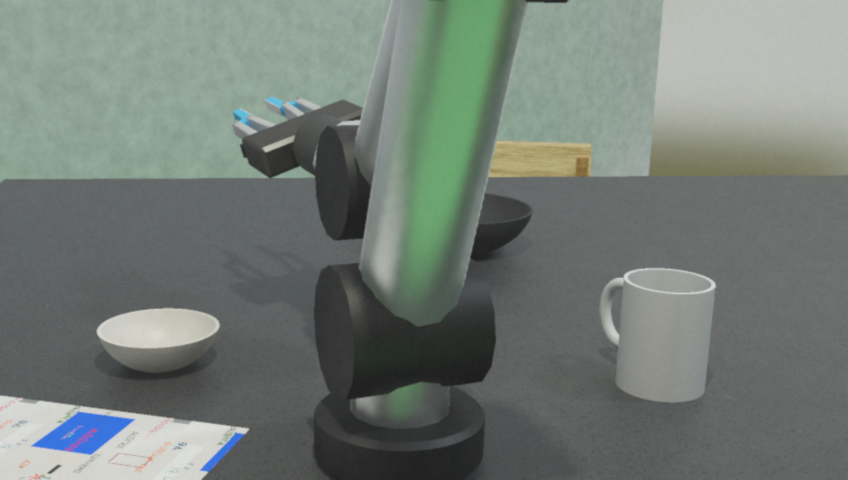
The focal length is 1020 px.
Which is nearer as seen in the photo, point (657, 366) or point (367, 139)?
point (367, 139)

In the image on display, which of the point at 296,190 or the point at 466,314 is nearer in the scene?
the point at 466,314

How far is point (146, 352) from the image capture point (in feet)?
2.65

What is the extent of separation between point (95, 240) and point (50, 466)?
61.1 centimetres

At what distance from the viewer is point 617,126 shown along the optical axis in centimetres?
575.0

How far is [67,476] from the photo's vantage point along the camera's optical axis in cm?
66.4

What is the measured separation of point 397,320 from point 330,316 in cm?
5.6

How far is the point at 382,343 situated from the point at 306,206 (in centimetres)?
85.2

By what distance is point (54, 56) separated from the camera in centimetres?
346.9

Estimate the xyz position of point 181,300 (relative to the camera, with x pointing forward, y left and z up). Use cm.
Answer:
(102.9, 24.5, -6.1)

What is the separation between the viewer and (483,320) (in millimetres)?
661

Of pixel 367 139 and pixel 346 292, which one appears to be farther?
pixel 367 139

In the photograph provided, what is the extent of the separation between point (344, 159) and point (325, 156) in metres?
0.05

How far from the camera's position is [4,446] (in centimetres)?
70.3

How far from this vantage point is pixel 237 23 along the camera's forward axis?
3932 millimetres

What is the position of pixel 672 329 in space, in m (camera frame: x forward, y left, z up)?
(0.797, -0.195, -0.070)

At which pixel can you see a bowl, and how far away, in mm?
(158, 334), 893 mm

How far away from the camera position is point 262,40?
4.03 m
